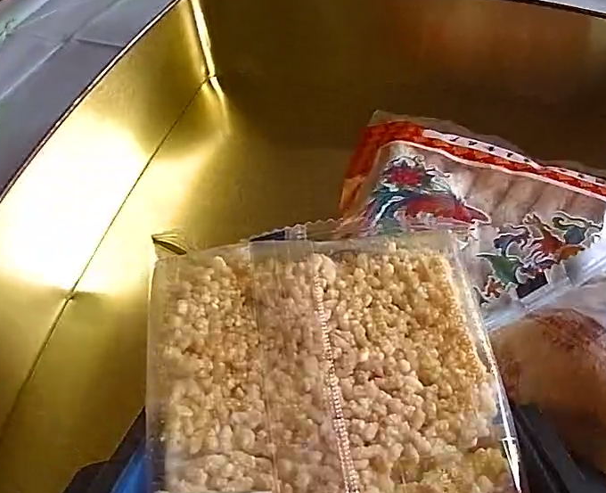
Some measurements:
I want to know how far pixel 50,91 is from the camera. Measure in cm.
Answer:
Roughly 28.5 centimetres from the viewpoint.
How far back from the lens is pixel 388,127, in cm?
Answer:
Maybe 21.7 centimetres.
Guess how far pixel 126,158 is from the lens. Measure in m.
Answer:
Maybe 0.211 metres.
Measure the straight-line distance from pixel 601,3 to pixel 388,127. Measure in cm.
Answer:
The distance is about 19.8 centimetres.
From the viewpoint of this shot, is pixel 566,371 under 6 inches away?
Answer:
Yes.
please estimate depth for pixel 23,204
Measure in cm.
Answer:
15.9 centimetres or so.
